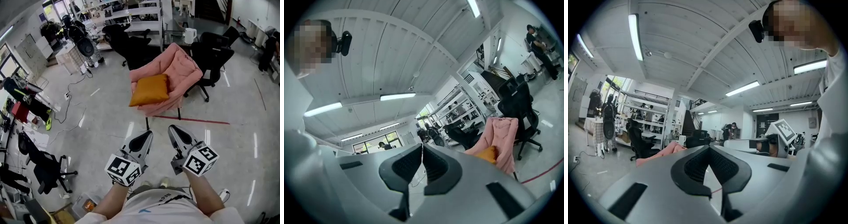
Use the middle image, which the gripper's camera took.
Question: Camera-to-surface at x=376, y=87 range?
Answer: 1.70 m

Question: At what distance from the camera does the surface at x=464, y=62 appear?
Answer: 2.19 m

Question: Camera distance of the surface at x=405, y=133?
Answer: 5.22 m

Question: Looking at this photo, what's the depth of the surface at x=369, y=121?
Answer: 2.83 m

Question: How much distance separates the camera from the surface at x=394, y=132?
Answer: 5.19 m

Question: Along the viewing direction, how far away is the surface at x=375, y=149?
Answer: 3.90 m

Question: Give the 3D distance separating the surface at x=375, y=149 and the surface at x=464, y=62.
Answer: 7.19 m

